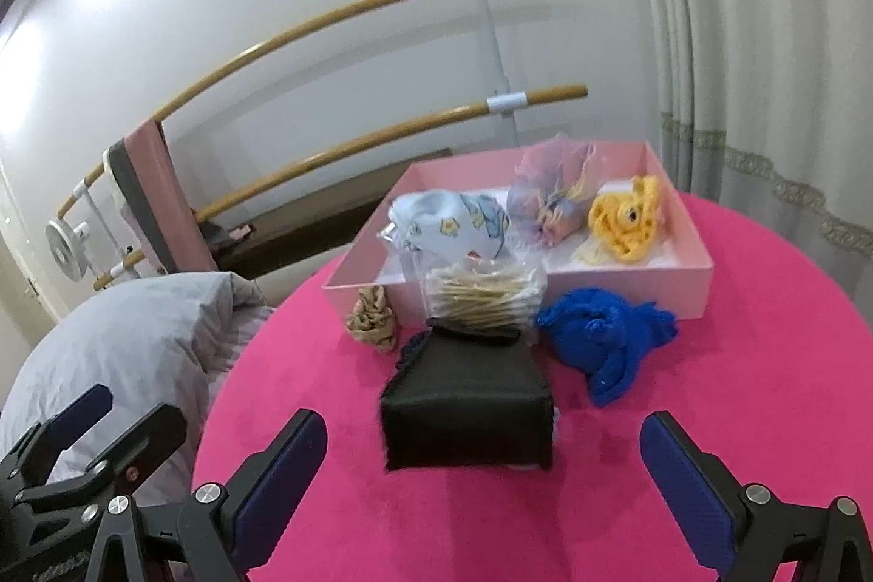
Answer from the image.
Can you estimate how far the light blue printed cloth seen at (x=456, y=226) is from the pink box seen at (x=638, y=281)? Use millimetres. No need to be exact. Best guess: 141 mm.
Width across the beige scrunchie seen at (x=372, y=320), please. Use millimetres. No need to be exact. It measures about 36 mm.
Which sits closer to the camera, the beige scrunchie seen at (x=372, y=320) or the round pink tabletop seen at (x=759, y=402), in this frame? That's the round pink tabletop.
Between the pink box seen at (x=638, y=281) and the light blue printed cloth seen at (x=456, y=226), what's closest to the camera? The pink box is in front.
